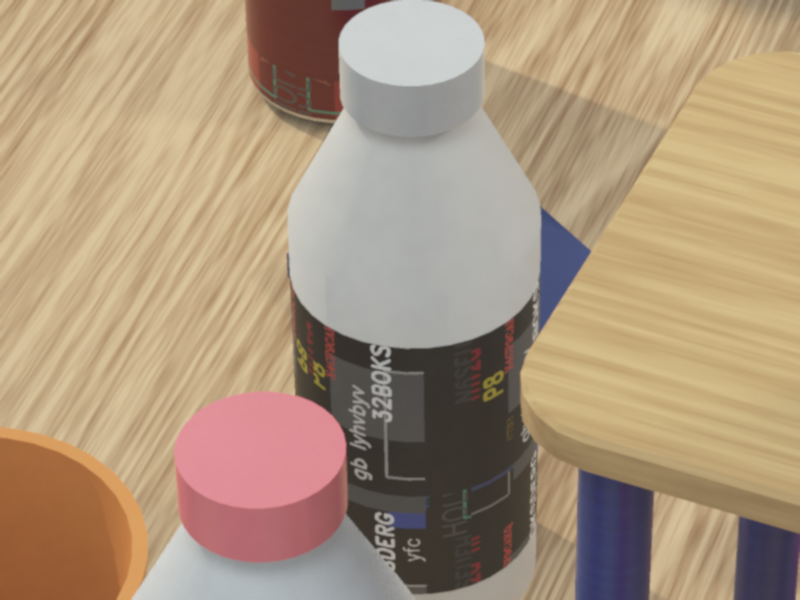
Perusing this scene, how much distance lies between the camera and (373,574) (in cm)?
62.7

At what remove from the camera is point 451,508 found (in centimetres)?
76.8

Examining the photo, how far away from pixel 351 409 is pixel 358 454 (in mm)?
13

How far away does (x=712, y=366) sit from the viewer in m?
0.574

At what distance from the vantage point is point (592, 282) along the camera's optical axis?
0.591 meters

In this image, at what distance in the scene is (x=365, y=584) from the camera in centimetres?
62.4

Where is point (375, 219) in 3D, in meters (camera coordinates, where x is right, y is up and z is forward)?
(-0.005, 0.017, 0.724)

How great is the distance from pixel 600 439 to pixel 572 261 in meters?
0.324

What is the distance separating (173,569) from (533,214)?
0.153 metres

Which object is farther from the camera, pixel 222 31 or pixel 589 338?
pixel 222 31

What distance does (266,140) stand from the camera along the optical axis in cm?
93.6

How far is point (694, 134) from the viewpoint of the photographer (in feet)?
2.039

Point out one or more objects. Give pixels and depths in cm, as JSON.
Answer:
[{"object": "bottle", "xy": [422, 305], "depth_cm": 72.9}]

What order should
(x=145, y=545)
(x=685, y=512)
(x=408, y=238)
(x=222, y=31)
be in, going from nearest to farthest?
(x=145, y=545)
(x=408, y=238)
(x=685, y=512)
(x=222, y=31)

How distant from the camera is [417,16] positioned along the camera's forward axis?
0.725m

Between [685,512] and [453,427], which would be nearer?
[453,427]

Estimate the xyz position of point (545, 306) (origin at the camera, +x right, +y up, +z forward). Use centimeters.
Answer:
(3.6, -0.2, 87.0)

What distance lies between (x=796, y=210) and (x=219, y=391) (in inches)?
11.06
